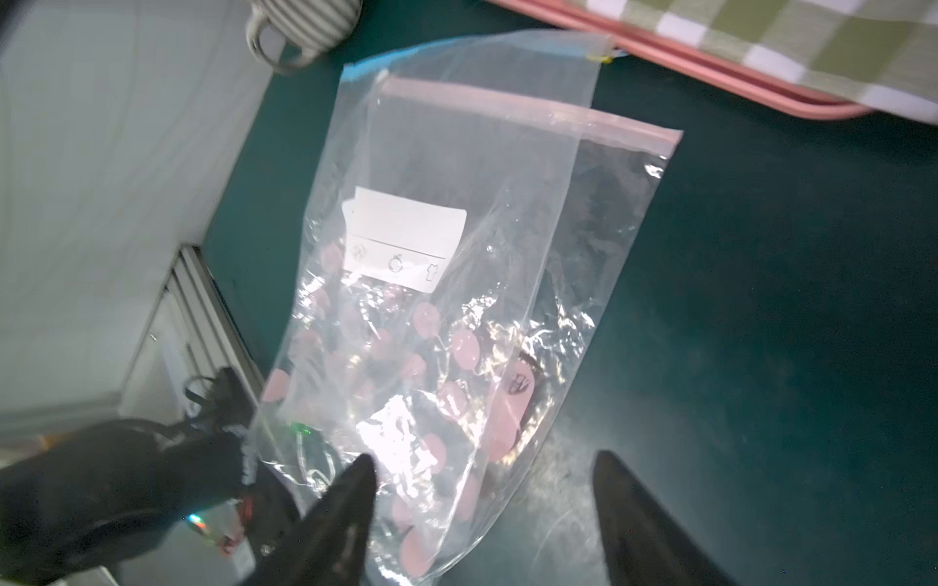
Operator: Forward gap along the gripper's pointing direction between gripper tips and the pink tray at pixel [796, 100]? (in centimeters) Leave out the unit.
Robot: 11
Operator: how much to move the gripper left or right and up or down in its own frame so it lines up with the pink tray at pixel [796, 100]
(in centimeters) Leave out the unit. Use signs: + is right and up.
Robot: (+15, +9)
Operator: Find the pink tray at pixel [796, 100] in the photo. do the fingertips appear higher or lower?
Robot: lower
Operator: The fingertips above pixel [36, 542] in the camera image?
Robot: yes
